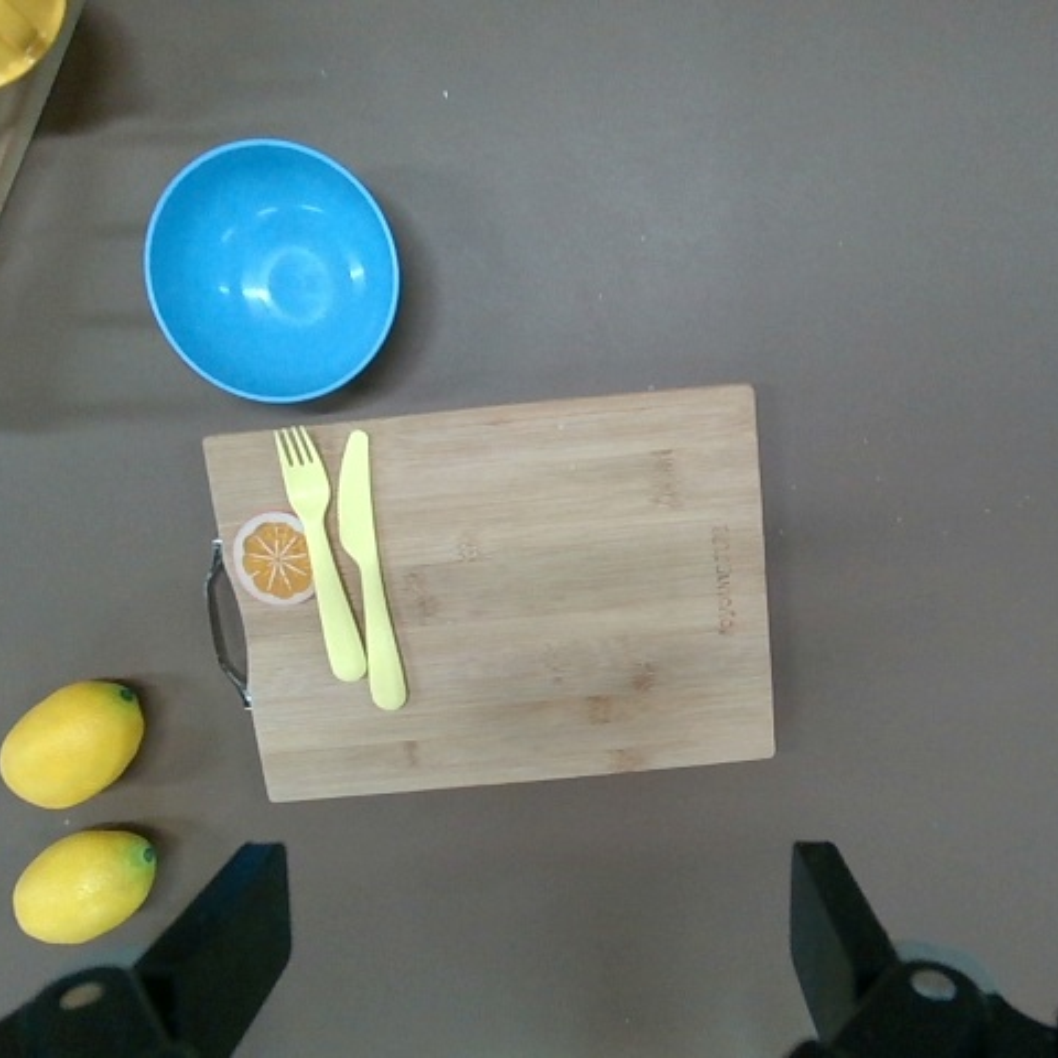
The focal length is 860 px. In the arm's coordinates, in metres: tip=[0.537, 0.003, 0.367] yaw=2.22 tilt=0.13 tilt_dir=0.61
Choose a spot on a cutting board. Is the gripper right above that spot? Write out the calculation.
Cutting board: pixel (576, 541)
Spot straight below the gripper: (581, 510)
Gap right in the image ≈ -0.004 m
Gap up in the image ≈ -0.018 m
Image right, in the arm's axes = (cos(yaw), sin(yaw)) = (cos(2.22), sin(2.22)) = (-0.605, 0.797)
Image up, in the arm's axes = (-sin(yaw), cos(yaw)) = (-0.797, -0.605)
Move = gap right * image right + gap up * image up = -0.004 * (-0.605, 0.797) + (-0.018) * (-0.797, -0.605) = (0.017, 0.008) m
Target = tip + move = (0.537, 0.003) + (0.017, 0.008) = (0.554, 0.011) m
Distance to move = sqrt(0.017^2 + 0.008^2) = 0.019 m
Lined up (within 0.02 m)? 0.019 < 0.02, so yes
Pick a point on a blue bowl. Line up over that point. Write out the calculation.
Blue bowl: pixel (267, 254)
Spot straight below the gripper: (581, 510)
Gap right in the image ≈ -0.176 m
Gap up in the image ≈ 0.152 m
Image right, in the arm's axes = (cos(yaw), sin(yaw)) = (cos(2.22), sin(2.22)) = (-0.605, 0.797)
Image up, in the arm's axes = (-sin(yaw), cos(yaw)) = (-0.797, -0.605)
Move = gap right * image right + gap up * image up = -0.176 * (-0.605, 0.797) + 0.152 * (-0.797, -0.605) = (-0.015, -0.232) m
Target = tip + move = (0.537, 0.003) + (-0.015, -0.232) = (0.522, -0.229) m
Distance to move = sqrt((-0.015)^2 + (-0.232)^2) = 0.232 m
Lined up before moving (within 0.02 m)? 0.232 >= 0.02, so no
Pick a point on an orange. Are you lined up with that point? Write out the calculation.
Orange: pixel (272, 552)
Spot straight below the gripper: (581, 510)
Gap right in the image ≈ -0.188 m
Gap up in the image ≈ -0.021 m
Image right, in the arm's axes = (cos(yaw), sin(yaw)) = (cos(2.22), sin(2.22)) = (-0.605, 0.797)
Image up, in the arm's axes = (-sin(yaw), cos(yaw)) = (-0.797, -0.605)
Move = gap right * image right + gap up * image up = -0.188 * (-0.605, 0.797) + (-0.021) * (-0.797, -0.605) = (0.130, -0.137) m
Target = tip + move = (0.537, 0.003) + (0.130, -0.137) = (0.667, -0.134) m
Distance to move = sqrt(0.130^2 + (-0.137)^2) = 0.189 m
Lined up (within 0.02 m)? 0.189 >= 0.02, so no
